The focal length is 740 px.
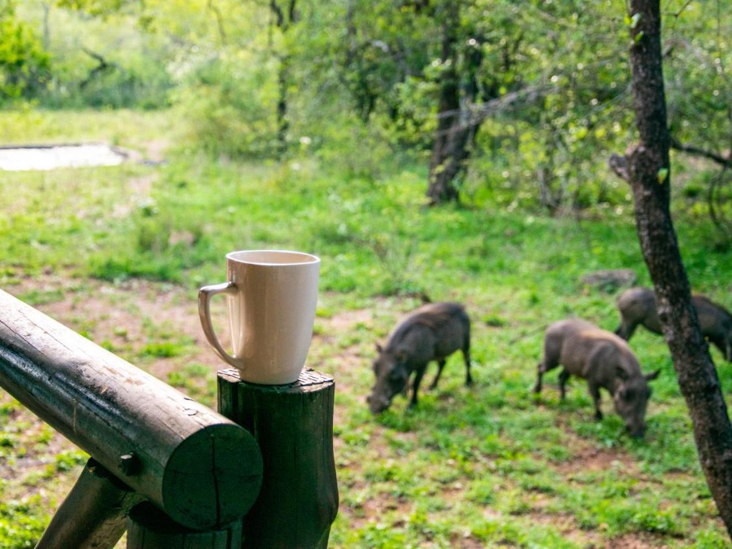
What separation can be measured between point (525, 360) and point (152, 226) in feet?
19.6

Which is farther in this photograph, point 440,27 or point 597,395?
point 440,27

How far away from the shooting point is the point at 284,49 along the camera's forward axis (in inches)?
630

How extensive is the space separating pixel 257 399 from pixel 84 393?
0.40 m

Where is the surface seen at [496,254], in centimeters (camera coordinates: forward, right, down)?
(1146, 201, -31)

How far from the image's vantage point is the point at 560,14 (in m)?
8.07

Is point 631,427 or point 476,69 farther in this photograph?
point 476,69

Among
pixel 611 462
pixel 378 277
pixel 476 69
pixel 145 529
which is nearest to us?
pixel 145 529

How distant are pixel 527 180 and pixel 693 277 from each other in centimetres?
317

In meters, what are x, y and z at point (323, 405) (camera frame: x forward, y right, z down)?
(1.83, -0.11, 0.33)

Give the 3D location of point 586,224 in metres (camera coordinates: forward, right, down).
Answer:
(13.60, 4.05, -0.91)

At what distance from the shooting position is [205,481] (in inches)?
58.2

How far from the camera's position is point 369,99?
1668 cm

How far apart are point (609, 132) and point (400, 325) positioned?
4.23 metres

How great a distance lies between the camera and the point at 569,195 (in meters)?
8.10

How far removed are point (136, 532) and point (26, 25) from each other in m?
12.6

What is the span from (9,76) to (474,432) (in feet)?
115

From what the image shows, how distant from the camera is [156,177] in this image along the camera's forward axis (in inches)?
671

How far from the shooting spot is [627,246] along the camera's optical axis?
1191 centimetres

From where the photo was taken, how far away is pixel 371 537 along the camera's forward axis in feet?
14.5

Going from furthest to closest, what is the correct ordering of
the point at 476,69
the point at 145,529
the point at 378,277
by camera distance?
the point at 476,69
the point at 378,277
the point at 145,529

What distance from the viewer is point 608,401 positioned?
22.9 ft

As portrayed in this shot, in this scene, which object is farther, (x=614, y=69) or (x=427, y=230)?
(x=427, y=230)
